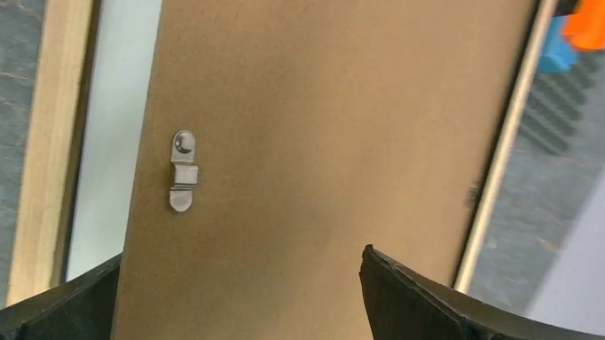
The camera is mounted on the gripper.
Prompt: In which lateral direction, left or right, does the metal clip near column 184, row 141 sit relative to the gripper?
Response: Left

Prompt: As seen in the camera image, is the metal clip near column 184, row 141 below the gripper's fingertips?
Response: No

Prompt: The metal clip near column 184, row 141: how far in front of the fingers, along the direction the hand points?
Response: 16 mm

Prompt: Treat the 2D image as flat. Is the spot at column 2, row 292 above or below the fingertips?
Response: Below

